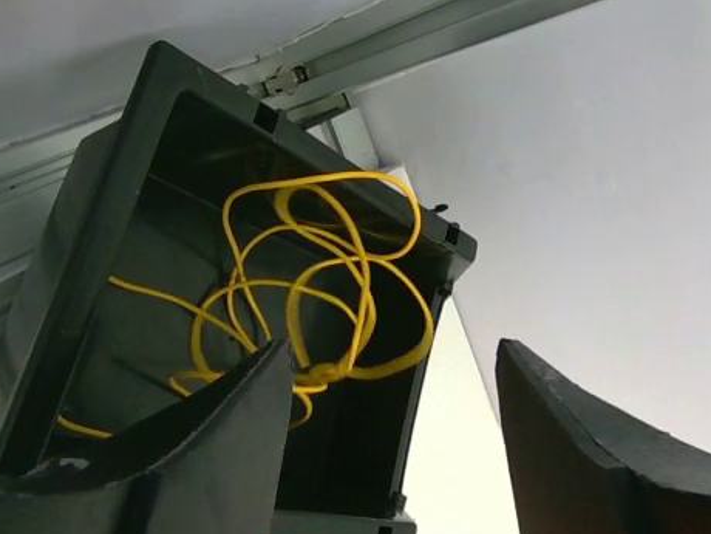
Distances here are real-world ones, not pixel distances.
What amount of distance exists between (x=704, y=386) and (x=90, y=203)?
26.2cm

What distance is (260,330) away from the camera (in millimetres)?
264

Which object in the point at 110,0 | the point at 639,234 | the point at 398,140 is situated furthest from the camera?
the point at 398,140

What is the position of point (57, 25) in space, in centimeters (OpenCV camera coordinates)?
(-6.3, -5.1, 13.3)

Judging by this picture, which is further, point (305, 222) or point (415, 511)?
point (415, 511)

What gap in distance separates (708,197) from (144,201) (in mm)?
217

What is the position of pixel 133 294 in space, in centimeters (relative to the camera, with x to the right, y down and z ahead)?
(-8.3, 1.1, 23.1)

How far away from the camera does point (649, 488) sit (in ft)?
0.192

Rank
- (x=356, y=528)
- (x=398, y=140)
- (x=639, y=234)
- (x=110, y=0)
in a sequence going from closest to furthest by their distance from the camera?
1. (x=110, y=0)
2. (x=356, y=528)
3. (x=639, y=234)
4. (x=398, y=140)

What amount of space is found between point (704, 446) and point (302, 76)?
0.885 ft

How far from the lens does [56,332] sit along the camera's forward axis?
0.468 feet

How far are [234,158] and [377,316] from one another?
0.391ft

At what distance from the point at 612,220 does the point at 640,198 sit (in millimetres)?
17

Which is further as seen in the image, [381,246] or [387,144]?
[387,144]

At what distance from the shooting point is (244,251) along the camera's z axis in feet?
0.839

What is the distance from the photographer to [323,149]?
0.197 m

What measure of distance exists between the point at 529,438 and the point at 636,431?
2.8cm

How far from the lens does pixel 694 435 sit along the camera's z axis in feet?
0.928

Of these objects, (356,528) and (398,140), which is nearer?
(356,528)

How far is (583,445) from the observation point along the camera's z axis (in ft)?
0.262

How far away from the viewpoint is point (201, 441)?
0.085 meters

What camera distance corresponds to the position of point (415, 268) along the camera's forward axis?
0.260 m

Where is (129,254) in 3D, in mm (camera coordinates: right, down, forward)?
(-84, -4, 230)
